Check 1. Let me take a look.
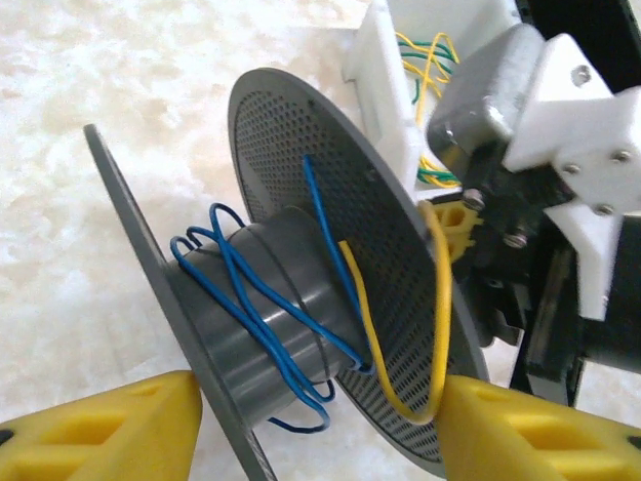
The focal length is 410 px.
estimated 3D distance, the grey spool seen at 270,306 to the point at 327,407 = 180 millimetres
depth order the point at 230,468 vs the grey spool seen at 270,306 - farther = the point at 230,468
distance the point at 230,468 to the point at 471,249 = 209 millimetres
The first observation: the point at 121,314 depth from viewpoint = 263 millimetres
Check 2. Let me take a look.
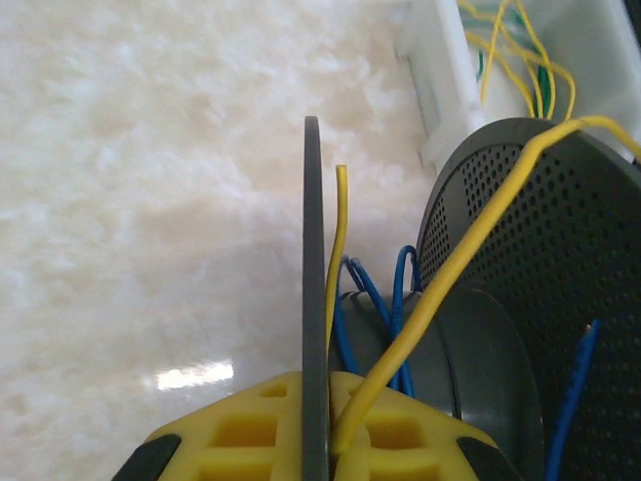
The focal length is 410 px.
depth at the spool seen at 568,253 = 103 millimetres
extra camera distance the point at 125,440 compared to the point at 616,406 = 153 millimetres
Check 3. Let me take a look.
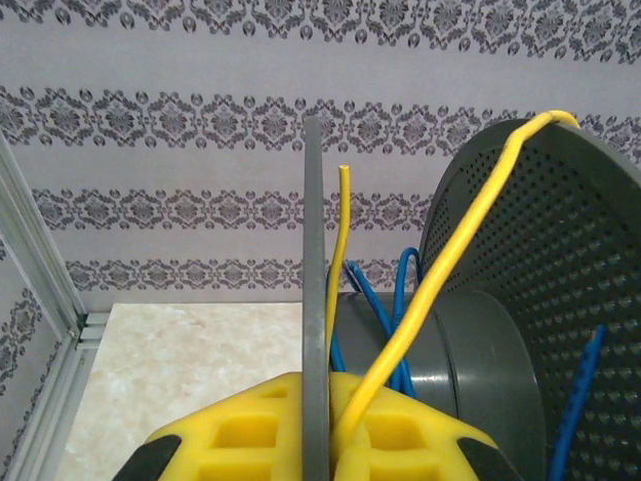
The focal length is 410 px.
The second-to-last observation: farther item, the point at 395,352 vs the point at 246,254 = the point at 246,254
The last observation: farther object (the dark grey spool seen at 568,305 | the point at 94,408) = the point at 94,408
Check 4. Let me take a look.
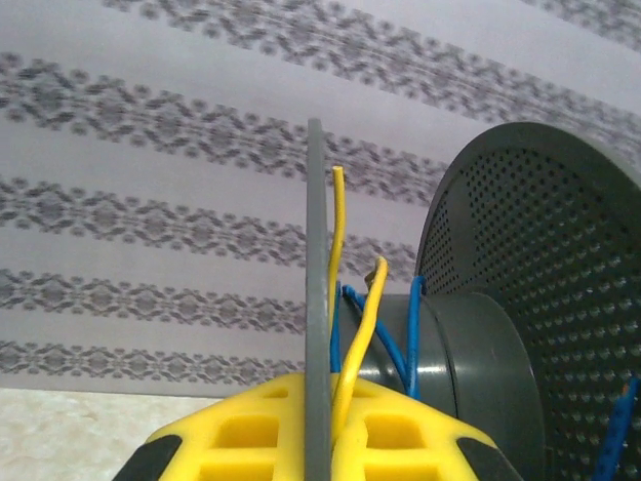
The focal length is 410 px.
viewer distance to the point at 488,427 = 114 millimetres
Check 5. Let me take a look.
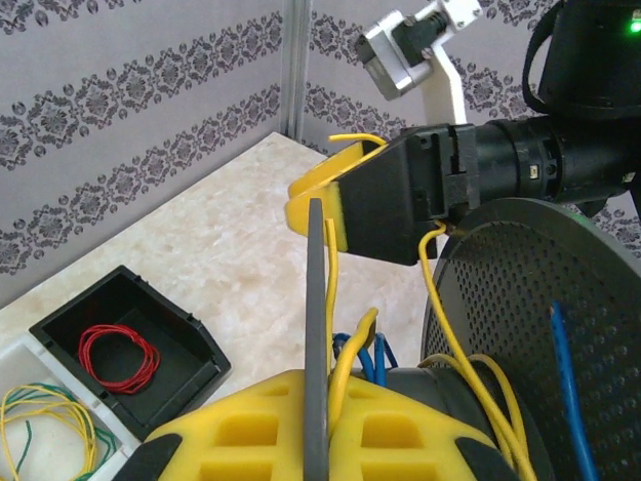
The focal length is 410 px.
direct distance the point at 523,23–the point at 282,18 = 401 millimetres
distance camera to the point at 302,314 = 565 millimetres
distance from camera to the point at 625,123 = 221 millimetres
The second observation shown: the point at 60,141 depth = 279 millimetres
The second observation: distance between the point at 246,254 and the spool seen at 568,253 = 209 millimetres
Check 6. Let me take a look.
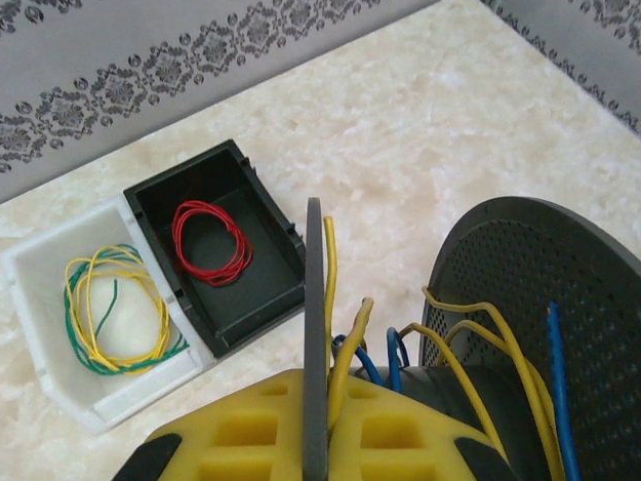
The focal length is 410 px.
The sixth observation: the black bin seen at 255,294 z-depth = 428 millimetres
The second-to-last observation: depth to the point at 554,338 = 116 millimetres
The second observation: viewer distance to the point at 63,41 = 294 millimetres
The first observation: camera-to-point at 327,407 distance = 280 millimetres
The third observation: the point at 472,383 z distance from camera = 118 millimetres
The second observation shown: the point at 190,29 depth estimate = 307 millimetres
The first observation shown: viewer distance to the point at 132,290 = 268 millimetres
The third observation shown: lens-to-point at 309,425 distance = 60 millimetres
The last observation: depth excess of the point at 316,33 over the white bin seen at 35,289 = 180 millimetres
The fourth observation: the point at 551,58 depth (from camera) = 505 millimetres
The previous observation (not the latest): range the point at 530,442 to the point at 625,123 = 192 millimetres
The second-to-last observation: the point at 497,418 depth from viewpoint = 117 millimetres
